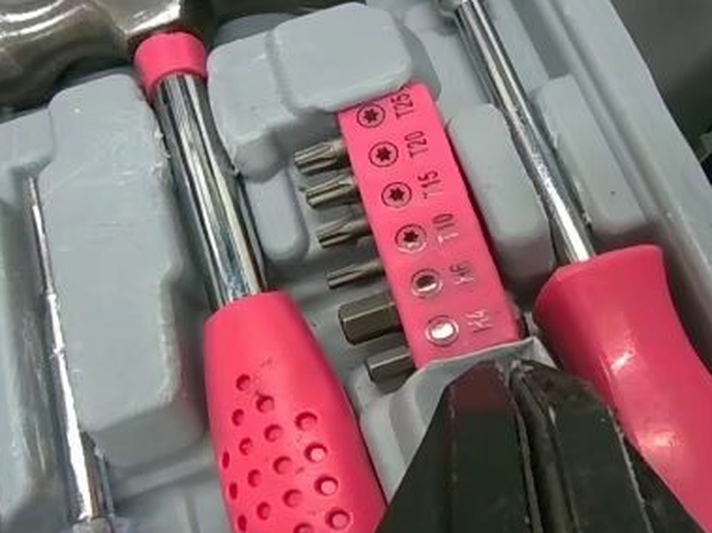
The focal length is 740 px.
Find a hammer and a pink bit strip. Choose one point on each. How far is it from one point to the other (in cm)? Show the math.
Hammer: pixel (216, 235), depth ≈ 11.4 cm
Pink bit strip: pixel (402, 209), depth ≈ 11.3 cm
Gap across the image ≈ 2.9 cm
Depth gap = 11.4 - 11.3 = 0.1 cm
Distance = √(gap across the image² + depth gap²) = √(2.9² + 0.1²) = 2.9 cm
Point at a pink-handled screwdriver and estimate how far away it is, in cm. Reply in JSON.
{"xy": [688, 426], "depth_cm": 9.5}
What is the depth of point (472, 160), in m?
0.116
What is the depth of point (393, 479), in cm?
10.1
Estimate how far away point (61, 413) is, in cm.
10.7
